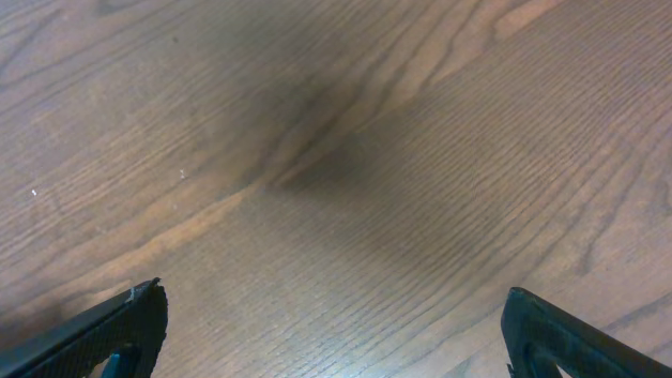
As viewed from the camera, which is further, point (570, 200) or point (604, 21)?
point (604, 21)

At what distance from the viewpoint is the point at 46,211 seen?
0.966ft

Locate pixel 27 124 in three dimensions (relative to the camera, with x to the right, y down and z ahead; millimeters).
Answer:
(-289, -60, 317)

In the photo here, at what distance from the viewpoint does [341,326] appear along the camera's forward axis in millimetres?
253

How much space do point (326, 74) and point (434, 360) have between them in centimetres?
24.1

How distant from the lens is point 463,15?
0.305m

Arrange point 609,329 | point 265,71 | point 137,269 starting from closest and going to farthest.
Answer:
point 609,329, point 137,269, point 265,71

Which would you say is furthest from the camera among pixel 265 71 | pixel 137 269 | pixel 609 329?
pixel 265 71

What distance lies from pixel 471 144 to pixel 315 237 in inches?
5.67

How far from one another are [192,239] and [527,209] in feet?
0.857

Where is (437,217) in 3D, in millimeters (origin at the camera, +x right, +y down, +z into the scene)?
(77, 22, 266)

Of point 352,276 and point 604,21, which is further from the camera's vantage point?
point 604,21

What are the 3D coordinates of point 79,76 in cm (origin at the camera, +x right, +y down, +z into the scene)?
(-24.5, -10.8, 32.5)

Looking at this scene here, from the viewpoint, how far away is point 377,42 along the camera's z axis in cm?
30.6

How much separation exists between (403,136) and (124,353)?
24.4cm

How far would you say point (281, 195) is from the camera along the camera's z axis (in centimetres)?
28.1

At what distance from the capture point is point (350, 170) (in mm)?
280

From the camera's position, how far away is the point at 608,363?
62mm

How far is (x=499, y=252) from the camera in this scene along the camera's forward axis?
256mm

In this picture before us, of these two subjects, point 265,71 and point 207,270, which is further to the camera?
point 265,71

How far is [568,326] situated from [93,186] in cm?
34.4

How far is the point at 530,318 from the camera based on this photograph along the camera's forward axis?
0.084 meters

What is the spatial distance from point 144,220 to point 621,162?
37.9cm
